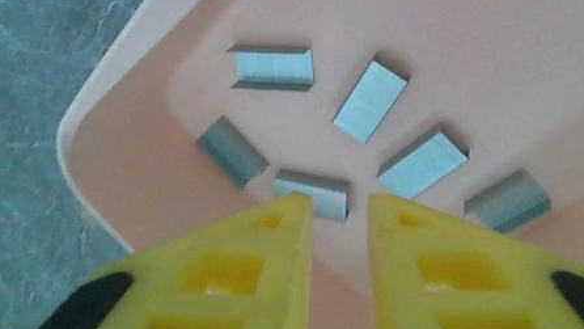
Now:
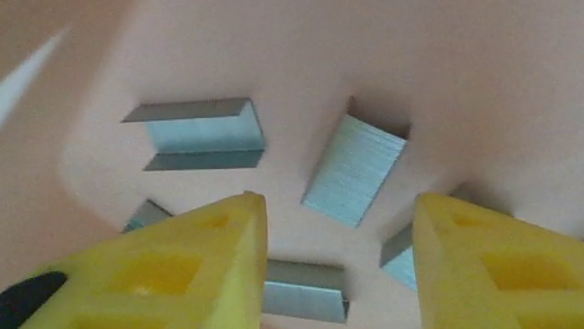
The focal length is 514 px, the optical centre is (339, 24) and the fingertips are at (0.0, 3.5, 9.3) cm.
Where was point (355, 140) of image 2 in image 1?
[375, 79]
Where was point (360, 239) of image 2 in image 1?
[366, 157]
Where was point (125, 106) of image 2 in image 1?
[225, 45]
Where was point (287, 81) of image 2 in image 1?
[337, 37]
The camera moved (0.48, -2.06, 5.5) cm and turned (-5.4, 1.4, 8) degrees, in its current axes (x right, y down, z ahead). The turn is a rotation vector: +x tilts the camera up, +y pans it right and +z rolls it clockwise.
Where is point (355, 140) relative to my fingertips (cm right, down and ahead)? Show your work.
In image 1: (375, 79)
Lens distortion: small
Without the rotation = (375, 79) rotated by (5.4, -1.4, -8) degrees = (366, 26)
Disparity in y = 26 - 140 = -114 px
Pixels from centre = 26 - 24 = 2 px
Depth = (focal length * move down - pixels from centre * move ahead) / disparity = (514 * (-2.06) - 2 * 5.5) / (-114) = (-1058.84 - 11) / (-114) = -1069.84 / (-114) = 9.4 cm
Right of the camera = (x - centre x) * depth / focal length = (355 - 339) * 9.4 / 514 = 0.3 cm
Down from the camera = (y - centre y) * depth / focal length = (140 - 24) * 9.4 / 514 = 2.1 cm
Offset = (right, down, depth) - fingertips = (0.3, 2.1, 9.4) - (0.0, 3.5, 9.3) = (0.3, -1.4, 0.1) cm
Between the fingers? maybe
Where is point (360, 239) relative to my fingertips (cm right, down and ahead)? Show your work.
In image 1: (366, 157)
Lens distortion: small
Without the rotation = (366, 157) rotated by (5.4, -1.4, -8) degrees = (368, 102)
Disparity in y = 102 - 239 = -137 px
Pixels from centre = 102 - 24 = 78 px
Depth = (focal length * move down - pixels from centre * move ahead) / disparity = (514 * (-2.06) - 78 * 5.5) / (-137) = (-1058.84 - 429) / (-137) = -1487.84 / (-137) = 10.9 cm
Right of the camera = (x - centre x) * depth / focal length = (360 - 339) * 10.9 / 514 = 0.4 cm
Down from the camera = (y - centre y) * depth / focal length = (239 - 24) * 10.9 / 514 = 4.6 cm
Offset = (right, down, depth) - fingertips = (0.4, 4.6, 10.9) - (0.0, 3.5, 9.3) = (0.4, 1.1, 1.6) cm
Between the fingers? maybe
